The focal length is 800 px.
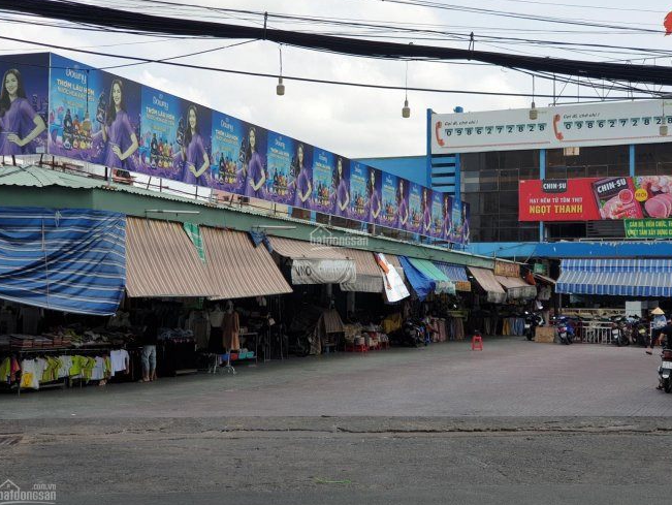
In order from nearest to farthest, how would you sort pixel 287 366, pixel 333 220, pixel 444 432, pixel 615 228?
pixel 444 432
pixel 287 366
pixel 333 220
pixel 615 228

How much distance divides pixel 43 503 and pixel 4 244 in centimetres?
935

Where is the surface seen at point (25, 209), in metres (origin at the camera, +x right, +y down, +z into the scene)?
(-6.09, -0.85, 15.74)

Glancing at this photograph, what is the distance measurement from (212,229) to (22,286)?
5.78 metres

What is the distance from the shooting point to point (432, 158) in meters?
58.9

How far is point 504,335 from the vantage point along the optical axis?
42730mm

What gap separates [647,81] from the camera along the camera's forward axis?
48.3 ft

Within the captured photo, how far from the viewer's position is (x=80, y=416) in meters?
12.7

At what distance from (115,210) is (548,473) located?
10.9 meters

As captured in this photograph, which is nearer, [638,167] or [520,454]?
[520,454]

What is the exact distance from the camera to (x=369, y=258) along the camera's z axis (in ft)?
89.3

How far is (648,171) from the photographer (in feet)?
175

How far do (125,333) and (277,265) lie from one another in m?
5.64

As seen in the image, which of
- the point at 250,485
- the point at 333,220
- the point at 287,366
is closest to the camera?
the point at 250,485

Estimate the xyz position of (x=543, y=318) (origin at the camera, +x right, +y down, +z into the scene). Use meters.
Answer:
(10.97, 3.49, 42.38)

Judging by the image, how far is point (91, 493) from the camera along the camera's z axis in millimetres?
7535

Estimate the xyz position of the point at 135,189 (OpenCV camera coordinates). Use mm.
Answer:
(-4337, -1364, 17387)

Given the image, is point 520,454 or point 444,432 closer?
point 520,454

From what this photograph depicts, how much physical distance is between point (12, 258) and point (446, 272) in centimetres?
2222

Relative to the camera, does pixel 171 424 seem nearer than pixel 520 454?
No

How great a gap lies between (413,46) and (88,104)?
699 cm

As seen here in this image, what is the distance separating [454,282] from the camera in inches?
1327

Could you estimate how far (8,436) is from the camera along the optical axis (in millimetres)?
10926
